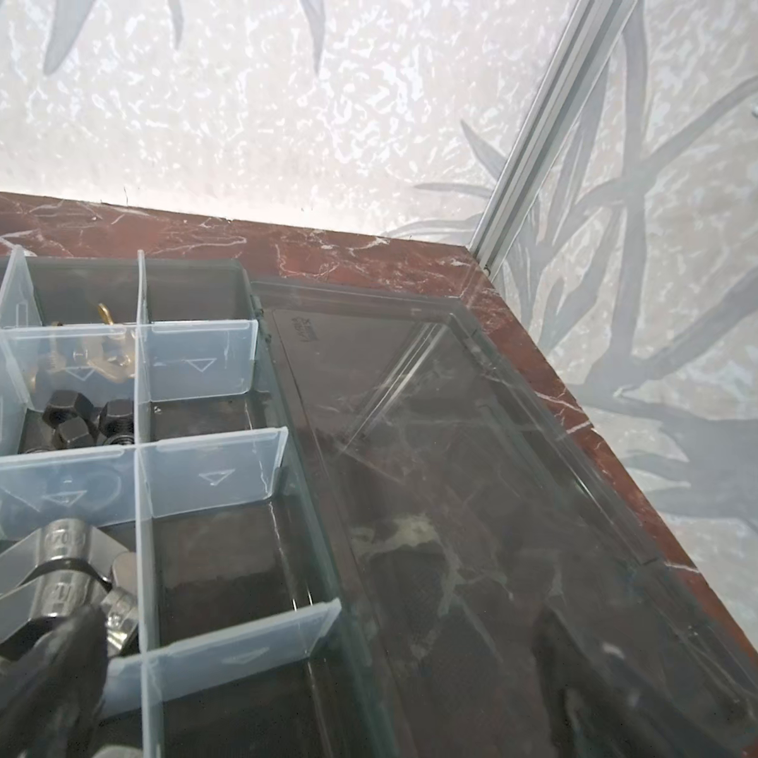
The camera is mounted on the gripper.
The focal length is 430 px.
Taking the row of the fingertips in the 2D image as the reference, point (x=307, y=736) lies below it.
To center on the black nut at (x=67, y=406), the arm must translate left.
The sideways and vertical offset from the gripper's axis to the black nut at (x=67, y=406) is 0.130 metres to the left and 0.021 metres down.
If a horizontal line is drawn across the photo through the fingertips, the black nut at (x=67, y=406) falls above it.
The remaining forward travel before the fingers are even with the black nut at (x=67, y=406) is 0.126 metres.
